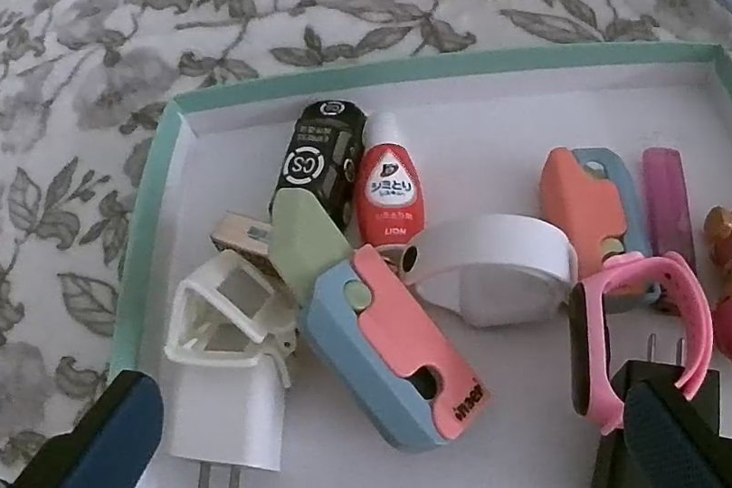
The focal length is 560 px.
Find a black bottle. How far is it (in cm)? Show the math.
Location: (320, 159)
Endpoints: (286, 150), (357, 167)
Apparent size = √((357 - 286)² + (167 - 150)²) = 73 px
Physical size ≈ 3.2 cm
Distance from the camera = focal length × physical size / apparent size = 560 × 3.2 / 73 = 24.5 cm
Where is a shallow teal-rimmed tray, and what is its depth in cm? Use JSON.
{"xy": [148, 227], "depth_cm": 23.9}
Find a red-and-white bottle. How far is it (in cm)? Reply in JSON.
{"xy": [393, 191], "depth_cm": 23.4}
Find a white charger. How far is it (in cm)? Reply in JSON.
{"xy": [227, 413], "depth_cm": 18.5}
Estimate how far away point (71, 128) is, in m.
0.316
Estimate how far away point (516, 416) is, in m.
0.199
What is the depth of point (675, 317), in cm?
20.8
